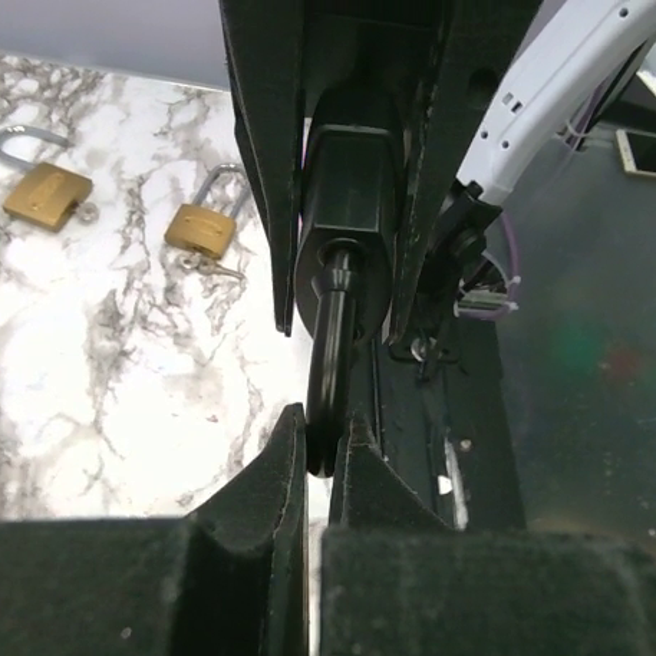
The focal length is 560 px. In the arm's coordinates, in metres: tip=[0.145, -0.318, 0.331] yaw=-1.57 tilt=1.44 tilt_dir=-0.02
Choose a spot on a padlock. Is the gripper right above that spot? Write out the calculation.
Padlock: at (197, 228)
Where the gripper would land: (328, 422)
Gap right in the image ≈ -0.087 m
Gap up in the image ≈ 0.323 m
Image right, in the arm's axes = (cos(yaw), sin(yaw)) = (cos(-1.57), sin(-1.57)) = (0.001, -1.000)
Image up, in the arm's axes = (-sin(yaw), cos(yaw)) = (1.000, 0.001)
Move = gap right · image right + gap up · image up = -0.087 · (0.001, -1.000) + 0.323 · (1.000, 0.001) = (0.323, 0.087) m
Goal = tip + move = (0.145, -0.318) + (0.323, 0.087) = (0.468, -0.231) m
Length of the move = √(0.323² + 0.087²) = 0.335 m
Lined up (within 0.02 m)? 0.335 ≥ 0.02, so no
